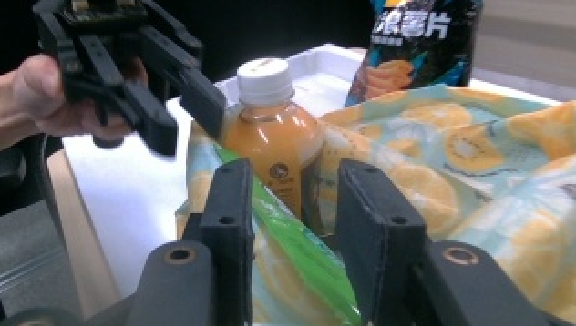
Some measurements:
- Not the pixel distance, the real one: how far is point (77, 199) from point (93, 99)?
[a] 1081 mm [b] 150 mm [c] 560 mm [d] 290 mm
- d
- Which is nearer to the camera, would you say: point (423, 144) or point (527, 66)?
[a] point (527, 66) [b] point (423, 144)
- b
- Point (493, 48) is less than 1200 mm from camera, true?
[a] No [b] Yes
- a
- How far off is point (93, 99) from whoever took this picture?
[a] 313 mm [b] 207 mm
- b
